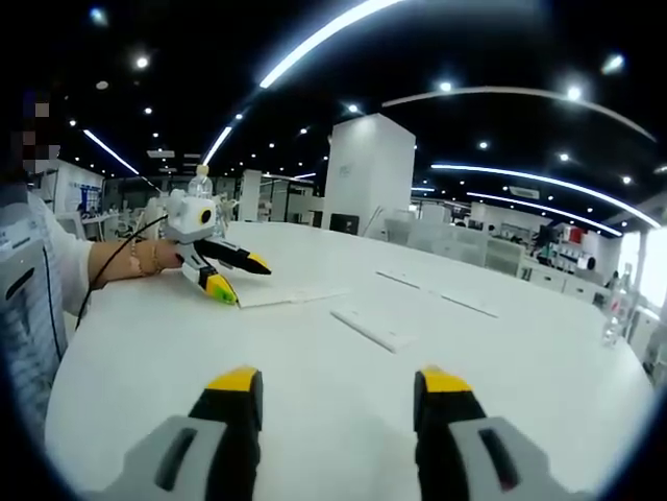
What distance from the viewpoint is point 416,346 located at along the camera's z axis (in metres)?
0.221

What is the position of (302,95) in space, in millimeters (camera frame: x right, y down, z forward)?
(-501, -2582, 2547)

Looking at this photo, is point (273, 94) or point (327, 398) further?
point (273, 94)

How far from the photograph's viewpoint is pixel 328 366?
178mm

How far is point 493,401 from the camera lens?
0.127 metres

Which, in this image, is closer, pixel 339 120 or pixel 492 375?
pixel 492 375

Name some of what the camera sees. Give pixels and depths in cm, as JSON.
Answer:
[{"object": "long strip", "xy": [281, 296], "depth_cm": 31.5}]

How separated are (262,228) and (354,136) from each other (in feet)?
7.990

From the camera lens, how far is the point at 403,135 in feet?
9.377

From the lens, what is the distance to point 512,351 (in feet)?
0.659

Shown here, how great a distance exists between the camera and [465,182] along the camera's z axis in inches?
184.51

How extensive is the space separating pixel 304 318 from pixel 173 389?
0.569 feet

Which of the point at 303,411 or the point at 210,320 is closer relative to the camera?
the point at 303,411

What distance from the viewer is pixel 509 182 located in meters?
3.885

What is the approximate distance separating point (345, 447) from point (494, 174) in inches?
227.74

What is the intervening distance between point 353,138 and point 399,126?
0.751 metres

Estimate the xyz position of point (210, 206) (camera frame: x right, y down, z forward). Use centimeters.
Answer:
(-19.6, -9.4, 29.3)

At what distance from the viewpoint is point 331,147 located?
3221mm
